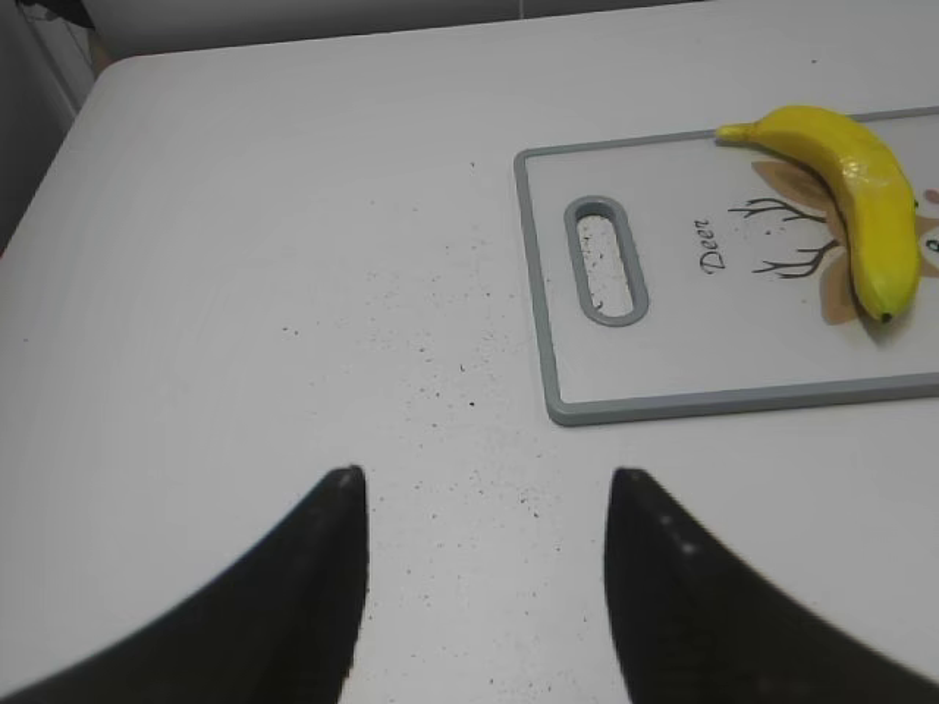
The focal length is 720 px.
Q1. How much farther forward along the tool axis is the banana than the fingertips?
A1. Around 33.6 centimeters forward.

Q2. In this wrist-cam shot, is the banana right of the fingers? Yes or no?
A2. yes

